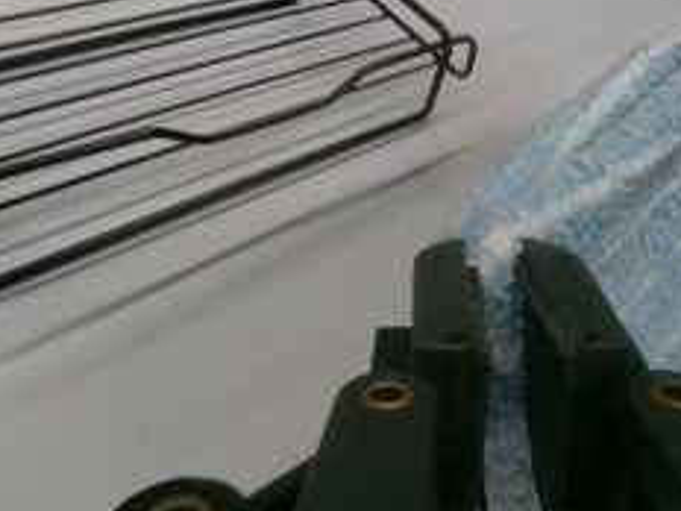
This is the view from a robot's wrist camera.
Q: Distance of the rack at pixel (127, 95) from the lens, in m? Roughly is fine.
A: 0.28 m
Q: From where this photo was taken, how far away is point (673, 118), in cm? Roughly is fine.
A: 13 cm
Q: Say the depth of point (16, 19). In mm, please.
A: 306 mm
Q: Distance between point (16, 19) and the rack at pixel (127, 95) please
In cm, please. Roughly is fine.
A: 7 cm
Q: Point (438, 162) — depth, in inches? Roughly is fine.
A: 11 in
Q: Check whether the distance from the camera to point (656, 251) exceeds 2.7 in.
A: yep
